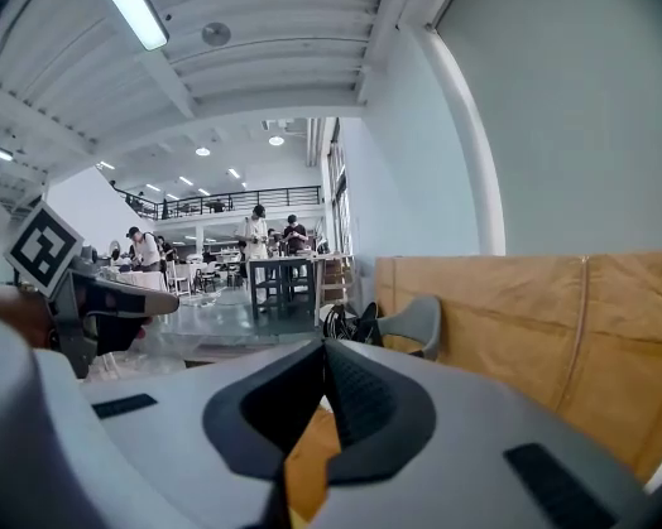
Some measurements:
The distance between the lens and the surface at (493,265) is 0.62 metres.
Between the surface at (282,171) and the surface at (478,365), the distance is 6.56 metres.
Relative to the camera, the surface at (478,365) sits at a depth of 0.69 metres.
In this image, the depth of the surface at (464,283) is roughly 0.79 metres.
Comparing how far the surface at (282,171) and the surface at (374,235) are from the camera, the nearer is the surface at (374,235).
